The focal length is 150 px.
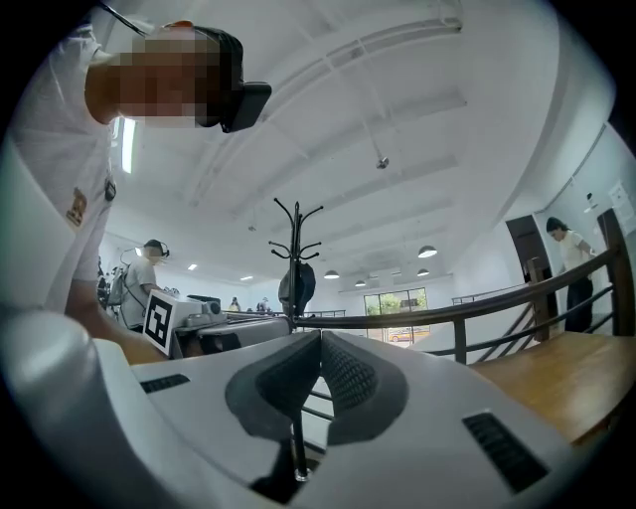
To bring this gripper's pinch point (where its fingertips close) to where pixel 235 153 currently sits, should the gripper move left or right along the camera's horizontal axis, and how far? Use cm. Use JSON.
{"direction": "left", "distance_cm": 170.5}

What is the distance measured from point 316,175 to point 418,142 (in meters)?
2.579

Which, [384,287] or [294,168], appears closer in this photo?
[294,168]

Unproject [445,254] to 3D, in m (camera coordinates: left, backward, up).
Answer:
(-6.480, -6.331, 0.116)

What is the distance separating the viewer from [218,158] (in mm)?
2475

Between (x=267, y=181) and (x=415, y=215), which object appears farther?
(x=415, y=215)

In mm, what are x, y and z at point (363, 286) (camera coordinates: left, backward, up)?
(-2314, -7623, -1615)

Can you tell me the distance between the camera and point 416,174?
3.325 m

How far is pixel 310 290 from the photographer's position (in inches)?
33.69

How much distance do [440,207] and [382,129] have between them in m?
3.787

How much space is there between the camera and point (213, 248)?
5622mm

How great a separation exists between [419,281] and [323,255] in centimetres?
533.2

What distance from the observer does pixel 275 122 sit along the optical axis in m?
2.207

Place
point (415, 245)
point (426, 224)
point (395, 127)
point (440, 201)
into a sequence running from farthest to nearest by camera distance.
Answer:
point (415, 245), point (426, 224), point (440, 201), point (395, 127)

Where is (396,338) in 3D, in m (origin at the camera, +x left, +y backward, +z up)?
(-3.616, -6.085, -3.885)

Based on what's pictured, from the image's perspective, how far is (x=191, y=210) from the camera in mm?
3762

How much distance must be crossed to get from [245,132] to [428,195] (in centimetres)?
515.3

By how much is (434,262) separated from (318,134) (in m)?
8.020

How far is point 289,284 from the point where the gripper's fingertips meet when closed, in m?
0.847

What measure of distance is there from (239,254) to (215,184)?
12.138ft

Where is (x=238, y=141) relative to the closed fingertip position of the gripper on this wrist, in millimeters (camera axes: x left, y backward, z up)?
(1532, -2137, 2250)

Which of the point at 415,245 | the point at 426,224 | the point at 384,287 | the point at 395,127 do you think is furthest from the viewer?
the point at 384,287

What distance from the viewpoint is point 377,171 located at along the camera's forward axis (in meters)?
3.416

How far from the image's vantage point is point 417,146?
2596mm

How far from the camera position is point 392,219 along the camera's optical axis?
199.49 inches

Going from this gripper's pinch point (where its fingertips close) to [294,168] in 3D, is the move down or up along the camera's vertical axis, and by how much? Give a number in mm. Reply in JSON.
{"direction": "up", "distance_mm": 2170}
